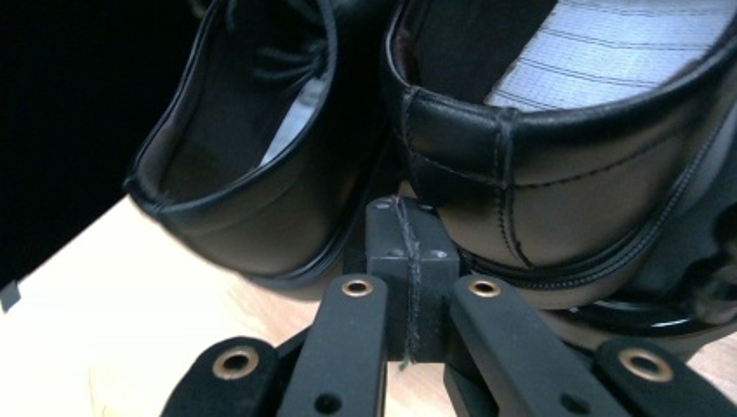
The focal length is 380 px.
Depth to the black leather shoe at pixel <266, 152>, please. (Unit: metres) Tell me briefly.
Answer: Approximately 0.208 metres.
